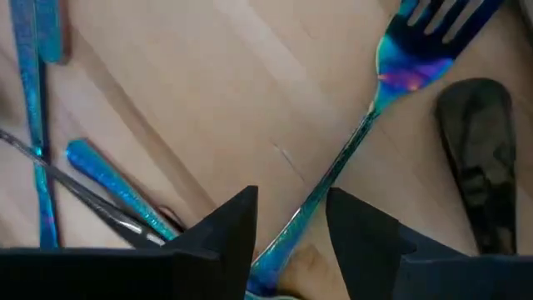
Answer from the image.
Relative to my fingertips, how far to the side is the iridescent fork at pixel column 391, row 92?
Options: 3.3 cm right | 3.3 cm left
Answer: 3.3 cm right
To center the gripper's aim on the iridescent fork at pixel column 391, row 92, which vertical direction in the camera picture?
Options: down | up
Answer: up
